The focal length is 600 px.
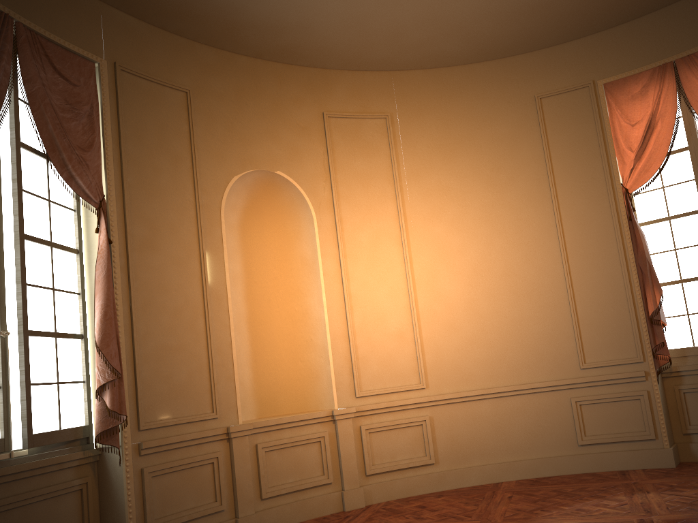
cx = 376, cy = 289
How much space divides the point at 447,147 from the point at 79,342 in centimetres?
392

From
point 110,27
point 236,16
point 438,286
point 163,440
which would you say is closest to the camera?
point 163,440

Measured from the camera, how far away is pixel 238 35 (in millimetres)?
5366

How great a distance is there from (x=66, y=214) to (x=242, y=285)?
5.76 ft

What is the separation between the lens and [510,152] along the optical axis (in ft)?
20.4

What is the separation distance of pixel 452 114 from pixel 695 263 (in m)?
2.79

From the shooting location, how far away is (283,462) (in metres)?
5.17

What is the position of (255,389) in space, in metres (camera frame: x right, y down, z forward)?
(-1.12, 0.93, 5.62)

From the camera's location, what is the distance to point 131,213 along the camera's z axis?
4.58 m

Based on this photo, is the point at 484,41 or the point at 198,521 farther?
the point at 484,41

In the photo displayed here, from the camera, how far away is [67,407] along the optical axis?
13.3ft

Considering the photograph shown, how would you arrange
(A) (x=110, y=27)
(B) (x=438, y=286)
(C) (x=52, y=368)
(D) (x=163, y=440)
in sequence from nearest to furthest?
1. (C) (x=52, y=368)
2. (D) (x=163, y=440)
3. (A) (x=110, y=27)
4. (B) (x=438, y=286)

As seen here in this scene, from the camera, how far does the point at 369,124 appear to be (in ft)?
20.2

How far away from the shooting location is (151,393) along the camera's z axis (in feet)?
14.6

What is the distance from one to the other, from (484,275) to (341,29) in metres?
2.69

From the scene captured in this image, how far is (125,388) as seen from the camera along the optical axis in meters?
4.27

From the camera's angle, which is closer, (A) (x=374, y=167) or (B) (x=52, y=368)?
(B) (x=52, y=368)

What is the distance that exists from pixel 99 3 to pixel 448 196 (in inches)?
137

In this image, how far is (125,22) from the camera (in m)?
4.84

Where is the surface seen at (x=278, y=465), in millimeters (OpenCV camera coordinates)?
(-837, 1498, 5139)

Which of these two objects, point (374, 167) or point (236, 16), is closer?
point (236, 16)

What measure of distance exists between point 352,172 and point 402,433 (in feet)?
8.51

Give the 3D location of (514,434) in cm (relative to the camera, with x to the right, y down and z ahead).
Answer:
(133, 140, 586)
